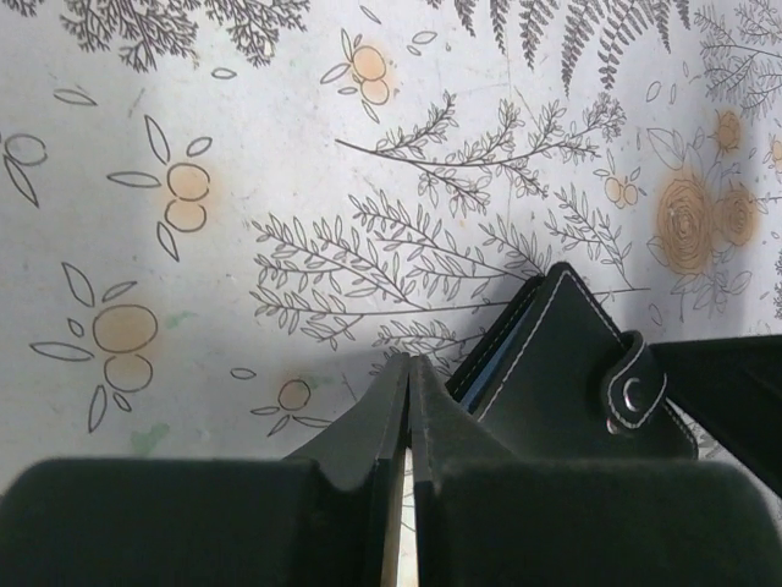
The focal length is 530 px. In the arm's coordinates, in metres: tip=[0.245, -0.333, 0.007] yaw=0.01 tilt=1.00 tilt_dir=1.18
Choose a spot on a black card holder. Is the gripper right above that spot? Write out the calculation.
Black card holder: at (557, 382)
Spot straight below the gripper: (402, 363)
Gap right in the image ≈ 0.044 m
Gap up in the image ≈ -0.006 m
Image right, in the arm's axes = (cos(yaw), sin(yaw)) = (cos(0.01), sin(0.01)) = (1.000, 0.010)
Image up, in the arm's axes = (-sin(yaw), cos(yaw)) = (-0.010, 1.000)
Move = gap right × image right + gap up × image up = 0.044 × (1.000, 0.010) + (-0.006) × (-0.010, 1.000) = (0.044, -0.006) m
Goal = tip + move = (0.245, -0.333) + (0.044, -0.006) = (0.289, -0.339) m
Distance to move = √(0.044² + (-0.006)²) = 0.044 m
Lined up (within 0.02 m)? 0.044 ≥ 0.02, so no
